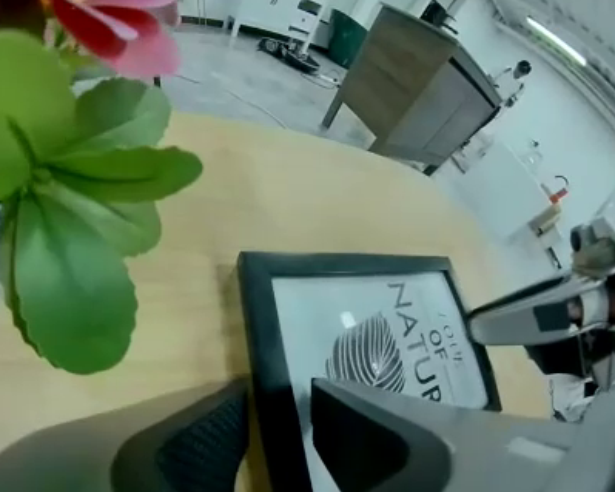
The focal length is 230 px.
### Seen from the camera, which is farther off, the surface at x=247, y=210 or the surface at x=281, y=192?
The surface at x=281, y=192.

### Between the surface at x=289, y=230 and the surface at x=293, y=139, which is nearer the lens?
The surface at x=289, y=230.

### Could you estimate how far the surface at x=244, y=193 is from the camera? Roughly is fine.
17 cm.

### Is the surface at x=219, y=176 out past 10 cm from the camera? True or false?
True.

